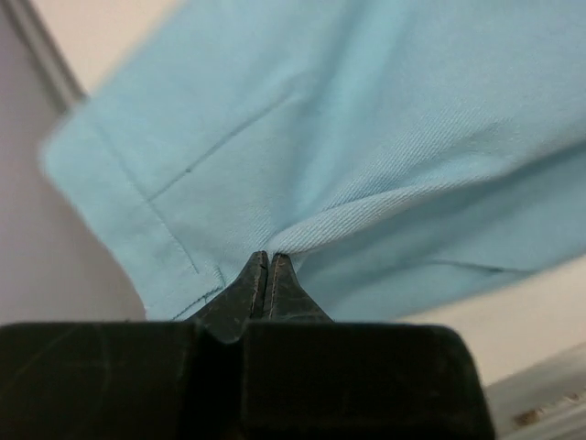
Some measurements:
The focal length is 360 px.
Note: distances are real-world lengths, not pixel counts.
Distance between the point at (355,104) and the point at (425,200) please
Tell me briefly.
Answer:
My estimate is 73 millimetres.
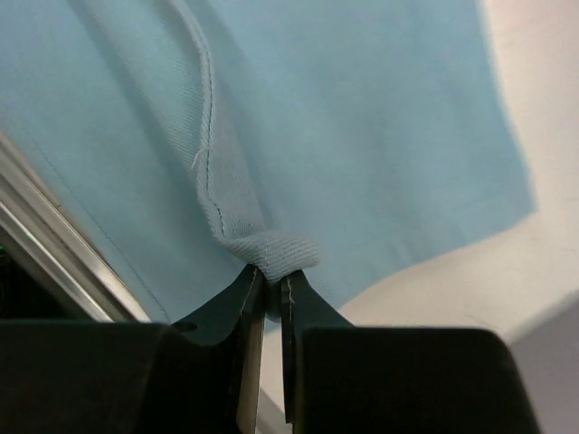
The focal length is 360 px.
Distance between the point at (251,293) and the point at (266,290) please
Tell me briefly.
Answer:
My estimate is 13 millimetres.
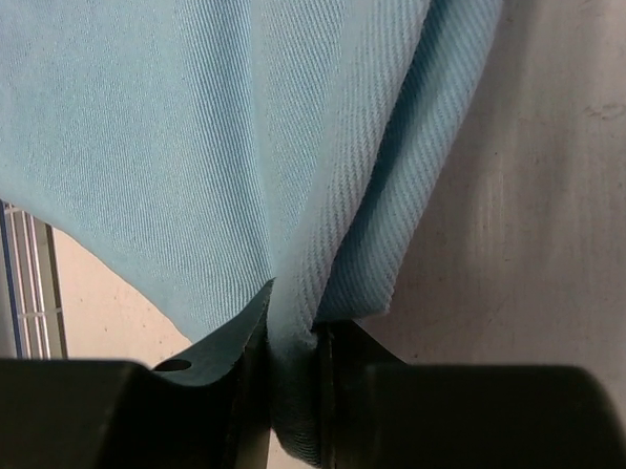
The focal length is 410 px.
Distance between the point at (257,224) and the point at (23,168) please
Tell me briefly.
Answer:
My estimate is 143 millimetres.
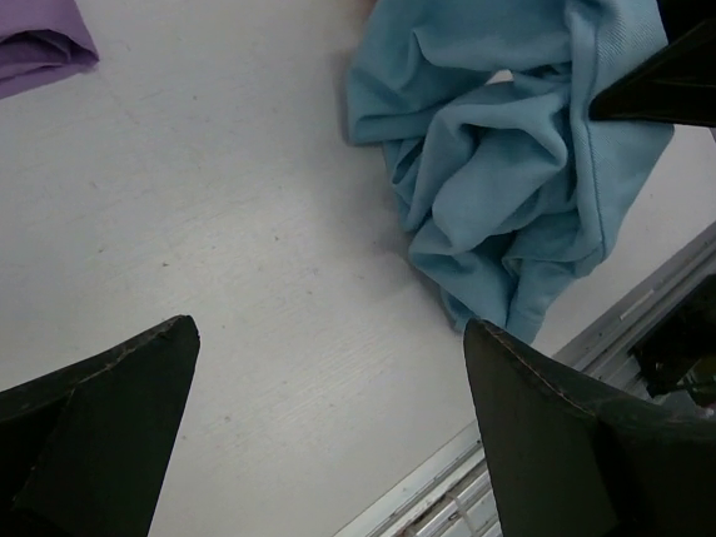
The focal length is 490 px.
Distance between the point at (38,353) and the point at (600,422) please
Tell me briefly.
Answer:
My estimate is 378 millimetres.
